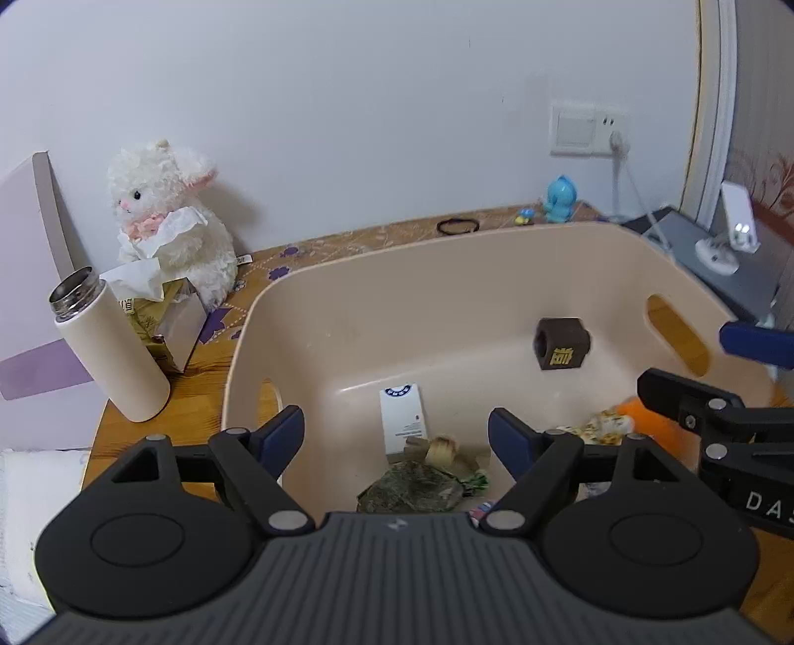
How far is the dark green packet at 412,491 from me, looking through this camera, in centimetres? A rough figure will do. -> The dark green packet at 412,491 is at a depth of 22 centimetres.
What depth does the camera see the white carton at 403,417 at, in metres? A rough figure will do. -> Relative to the camera, the white carton at 403,417 sits at a depth of 0.27 metres.
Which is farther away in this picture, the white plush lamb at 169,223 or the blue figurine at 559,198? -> Of the white plush lamb at 169,223 and the blue figurine at 559,198, the camera is farther from the blue figurine.
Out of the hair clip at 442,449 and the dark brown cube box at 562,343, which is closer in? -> Looking at the hair clip at 442,449 and the dark brown cube box at 562,343, the camera sits closer to the hair clip.
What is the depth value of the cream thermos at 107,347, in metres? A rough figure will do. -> The cream thermos at 107,347 is at a depth of 0.25 metres.
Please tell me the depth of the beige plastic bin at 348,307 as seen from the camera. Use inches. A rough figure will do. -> From the viewpoint of this photo, the beige plastic bin at 348,307 is 11 inches away.
